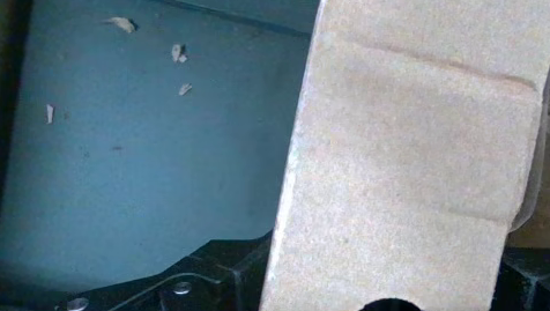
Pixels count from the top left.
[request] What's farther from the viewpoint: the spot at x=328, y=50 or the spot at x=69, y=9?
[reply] The farther one is the spot at x=69, y=9.
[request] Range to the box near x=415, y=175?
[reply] Approximately 0.112 m.
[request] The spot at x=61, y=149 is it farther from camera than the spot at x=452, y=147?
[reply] yes
